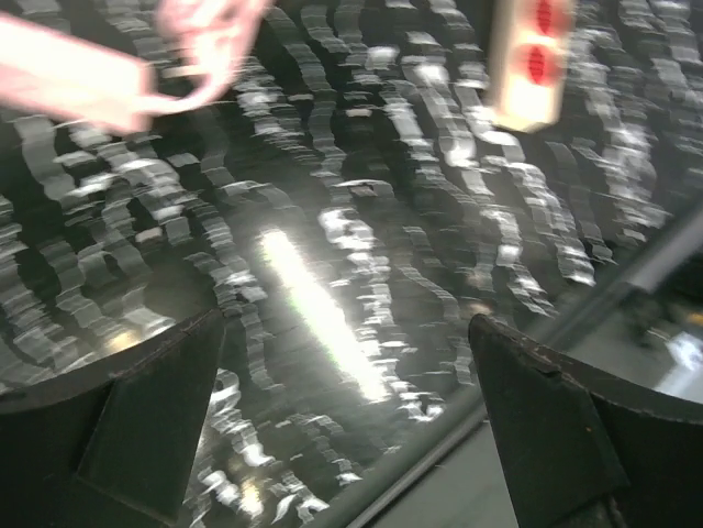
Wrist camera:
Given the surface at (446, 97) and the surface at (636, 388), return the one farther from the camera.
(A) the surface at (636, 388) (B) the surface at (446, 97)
B
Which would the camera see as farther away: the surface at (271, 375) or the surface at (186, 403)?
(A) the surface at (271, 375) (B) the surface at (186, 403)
A
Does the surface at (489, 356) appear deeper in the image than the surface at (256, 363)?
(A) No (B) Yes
A
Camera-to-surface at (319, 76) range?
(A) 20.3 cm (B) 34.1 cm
B
